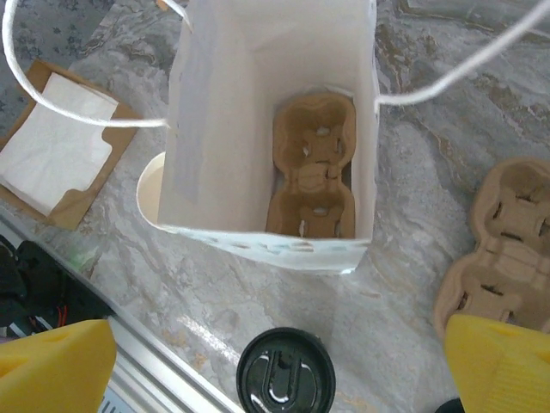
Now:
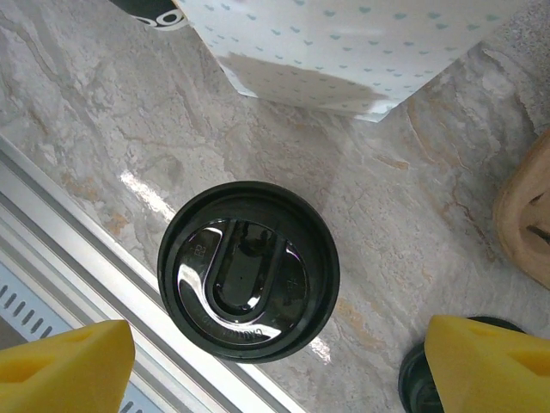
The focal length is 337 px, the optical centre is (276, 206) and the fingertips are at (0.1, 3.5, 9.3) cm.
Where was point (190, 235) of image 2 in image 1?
[252, 361]
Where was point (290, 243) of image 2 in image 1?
[302, 360]
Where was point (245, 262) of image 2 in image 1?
[282, 373]
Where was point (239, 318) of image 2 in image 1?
[282, 406]
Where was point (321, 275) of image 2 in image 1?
[321, 375]
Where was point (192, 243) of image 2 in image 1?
[254, 366]
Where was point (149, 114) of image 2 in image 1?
[214, 285]
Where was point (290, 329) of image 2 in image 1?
[311, 407]
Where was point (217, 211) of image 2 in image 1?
[264, 346]
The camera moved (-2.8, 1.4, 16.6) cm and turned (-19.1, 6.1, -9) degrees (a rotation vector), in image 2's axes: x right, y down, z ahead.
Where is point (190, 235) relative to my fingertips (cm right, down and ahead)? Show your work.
Match in image 1: (252, 361)
Lens distortion: small
With the camera's turn undone = (252, 361) rotated by (19.1, -6.1, 9) degrees = (205, 233)
Disparity in x = 205 - 190 = 15 px
Pixels from centre = 205 - 276 = -71 px
Depth = (focal length * move right - pixels from centre * move ahead) / disparity = (337 * (-2.8) - (-71) * 16.6) / 15 = (-943.6 - (-1178.6)) / 15 = 235 / 15 = 15.7 cm
Right of the camera = (x - centre x) * depth / focal length = (190 - 276) * 15.7 / 337 = -4.0 cm
Down from the camera = (y - centre y) * depth / focal length = (235 - 206) * 15.7 / 337 = 1.4 cm
Offset = (right, down, depth) - fingertips = (-4.0, 1.4, 15.7) - (0.1, 3.5, 9.3) = (-4.1, -2.1, 6.4) cm
Between the fingers? no
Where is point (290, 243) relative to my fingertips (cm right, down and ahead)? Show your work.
Match in image 1: (302, 360)
Lens distortion: small
With the camera's turn undone = (302, 360) rotated by (19.1, -6.1, 9) degrees = (251, 238)
Disparity in x = 251 - 290 = -39 px
Pixels from centre = 251 - 276 = -25 px
Depth = (focal length * move right - pixels from centre * move ahead) / disparity = (337 * (-2.8) - (-25) * 16.6) / (-39) = (-943.6 - (-415)) / (-39) = -528.6 / (-39) = 13.6 cm
Right of the camera = (x - centre x) * depth / focal length = (290 - 276) * 13.6 / 337 = 0.6 cm
Down from the camera = (y - centre y) * depth / focal length = (243 - 206) * 13.6 / 337 = 1.5 cm
Offset = (right, down, depth) - fingertips = (0.6, 1.5, 13.6) - (0.1, 3.5, 9.3) = (0.5, -2.0, 4.3) cm
Between the fingers? no
